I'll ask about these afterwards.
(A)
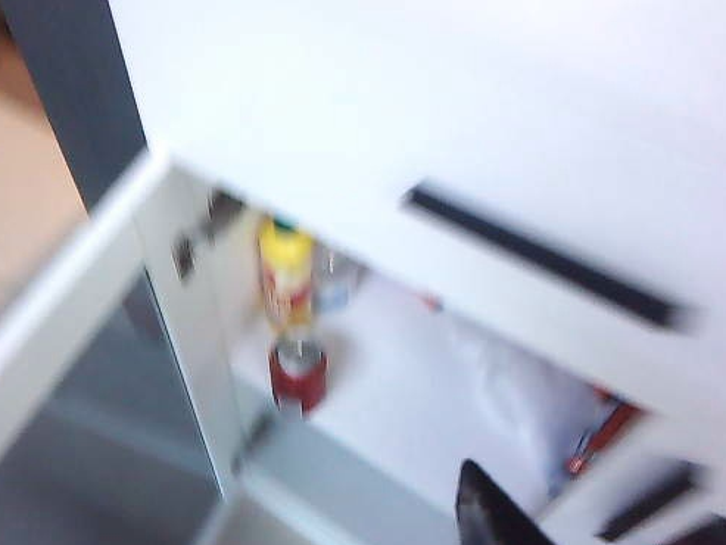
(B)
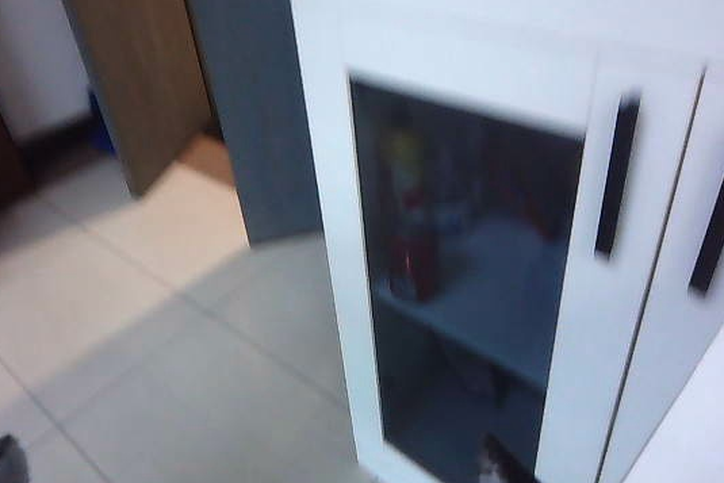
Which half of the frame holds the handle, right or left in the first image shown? Right
